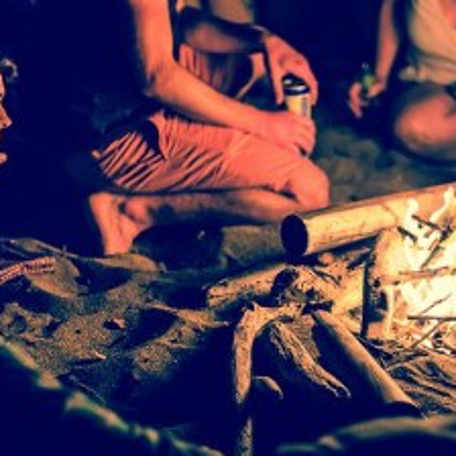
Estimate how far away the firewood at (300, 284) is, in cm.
473.6
